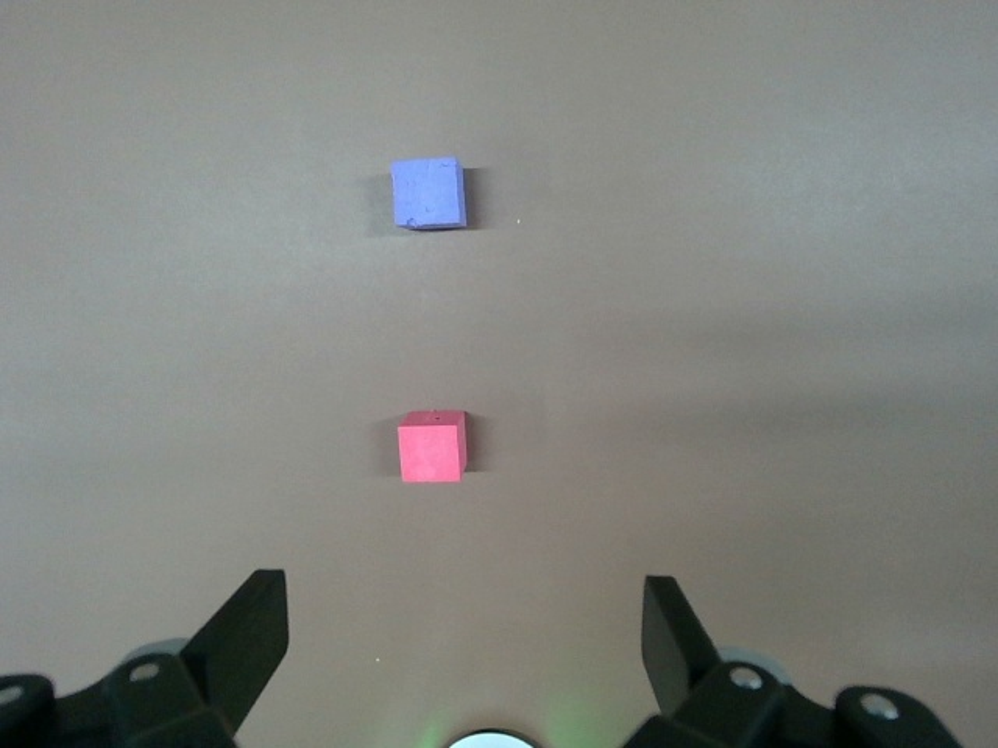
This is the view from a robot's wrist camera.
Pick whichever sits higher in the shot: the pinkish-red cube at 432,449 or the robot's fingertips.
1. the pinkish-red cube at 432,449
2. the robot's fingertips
1
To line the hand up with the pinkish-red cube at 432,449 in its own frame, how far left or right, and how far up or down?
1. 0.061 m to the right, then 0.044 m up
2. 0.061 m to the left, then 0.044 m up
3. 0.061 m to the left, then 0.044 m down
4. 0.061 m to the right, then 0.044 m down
3
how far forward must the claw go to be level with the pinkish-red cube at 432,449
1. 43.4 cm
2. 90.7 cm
1
